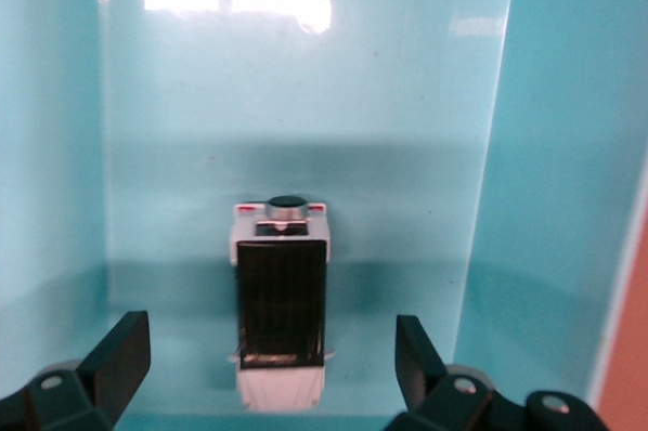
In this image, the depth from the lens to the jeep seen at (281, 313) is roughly 206 mm.
